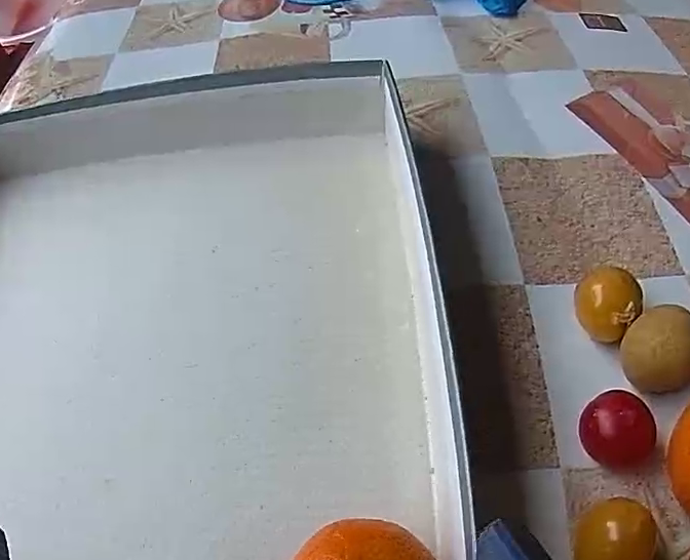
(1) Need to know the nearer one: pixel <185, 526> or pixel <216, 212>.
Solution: pixel <185, 526>
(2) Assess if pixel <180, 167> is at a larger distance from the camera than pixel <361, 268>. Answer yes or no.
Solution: yes
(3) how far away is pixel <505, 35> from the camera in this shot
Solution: ~31.4 cm
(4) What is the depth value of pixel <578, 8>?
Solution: ~33.2 cm
